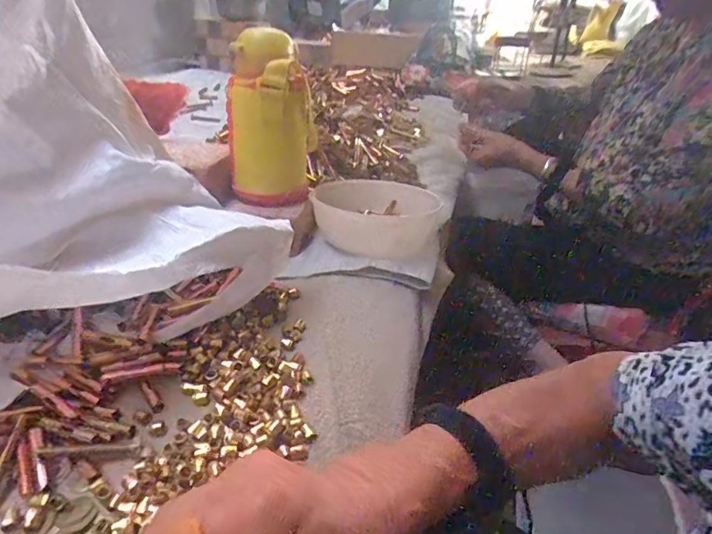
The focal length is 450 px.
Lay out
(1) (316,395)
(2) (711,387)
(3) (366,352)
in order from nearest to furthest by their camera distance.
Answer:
1. (2) (711,387)
2. (1) (316,395)
3. (3) (366,352)

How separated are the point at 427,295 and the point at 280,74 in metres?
0.274

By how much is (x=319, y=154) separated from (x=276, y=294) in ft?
0.847

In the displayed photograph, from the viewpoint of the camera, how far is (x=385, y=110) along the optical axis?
3.064 ft

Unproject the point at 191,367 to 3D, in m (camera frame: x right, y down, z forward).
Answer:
(-0.139, 0.084, 0.382)

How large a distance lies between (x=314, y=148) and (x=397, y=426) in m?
0.416

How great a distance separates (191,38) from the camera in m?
1.229

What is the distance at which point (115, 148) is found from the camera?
0.383 meters

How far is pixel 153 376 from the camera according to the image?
0.371 m

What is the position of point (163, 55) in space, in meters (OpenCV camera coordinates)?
(-0.536, -0.588, 1.258)

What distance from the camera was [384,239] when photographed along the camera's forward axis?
49.3 centimetres

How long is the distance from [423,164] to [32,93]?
625 mm

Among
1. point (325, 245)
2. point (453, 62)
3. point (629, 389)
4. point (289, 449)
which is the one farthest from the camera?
point (453, 62)

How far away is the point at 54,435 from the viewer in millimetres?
320

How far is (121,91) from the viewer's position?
0.410 meters

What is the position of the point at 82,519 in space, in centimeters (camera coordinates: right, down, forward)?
(-17.1, 15.8, 28.4)

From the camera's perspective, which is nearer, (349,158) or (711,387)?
(711,387)

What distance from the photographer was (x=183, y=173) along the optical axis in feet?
1.425

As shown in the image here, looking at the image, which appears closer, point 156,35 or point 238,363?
point 238,363

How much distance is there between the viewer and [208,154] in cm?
54.2

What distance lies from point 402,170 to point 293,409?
0.509 meters

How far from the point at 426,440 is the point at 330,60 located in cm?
115.8
